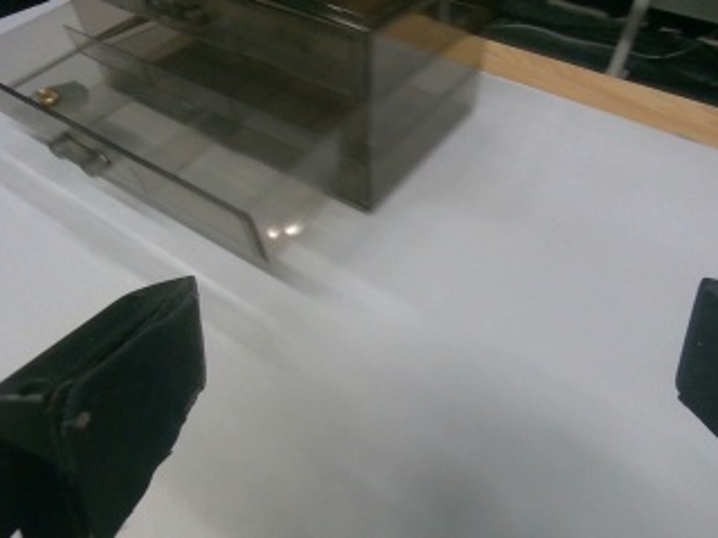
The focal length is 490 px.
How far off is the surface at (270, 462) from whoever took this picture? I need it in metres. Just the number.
0.196
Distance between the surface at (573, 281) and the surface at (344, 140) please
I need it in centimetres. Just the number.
13.8
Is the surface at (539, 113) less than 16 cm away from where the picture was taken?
no
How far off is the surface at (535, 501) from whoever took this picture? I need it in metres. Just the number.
0.182
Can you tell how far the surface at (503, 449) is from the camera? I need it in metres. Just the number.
0.196
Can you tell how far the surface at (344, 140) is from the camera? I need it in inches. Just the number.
9.4
